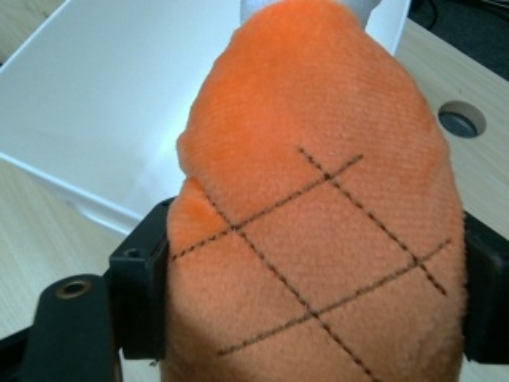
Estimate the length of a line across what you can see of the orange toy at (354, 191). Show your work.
True size ≈ 5.9 cm
Endpoints: (182, 191), (455, 191)
Size in the image = 455 - 182 = 273 px
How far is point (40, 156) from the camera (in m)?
0.209
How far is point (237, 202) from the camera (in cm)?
6.9
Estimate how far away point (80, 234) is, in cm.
29.8
